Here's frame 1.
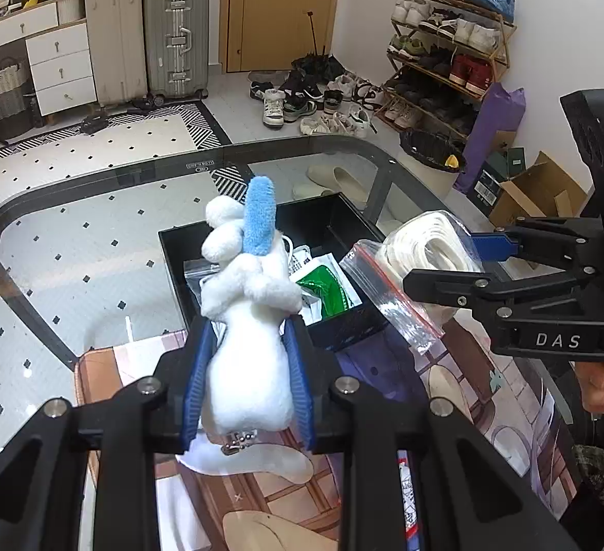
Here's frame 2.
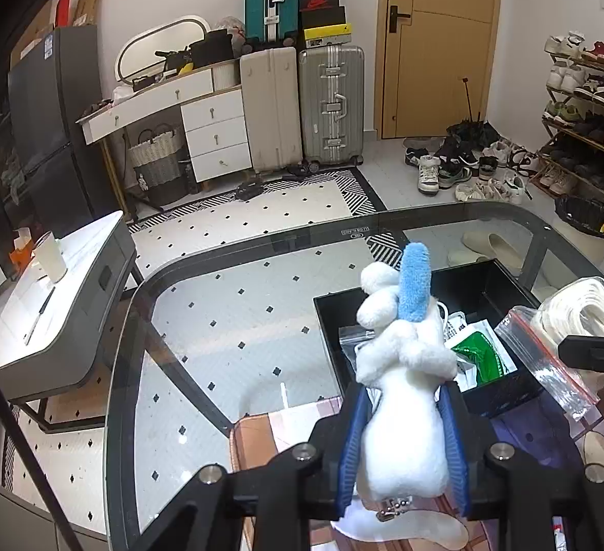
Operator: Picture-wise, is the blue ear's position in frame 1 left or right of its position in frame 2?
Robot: left
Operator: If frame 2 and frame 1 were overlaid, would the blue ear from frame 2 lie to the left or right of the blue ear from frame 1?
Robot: right
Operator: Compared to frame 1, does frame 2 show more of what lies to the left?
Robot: yes
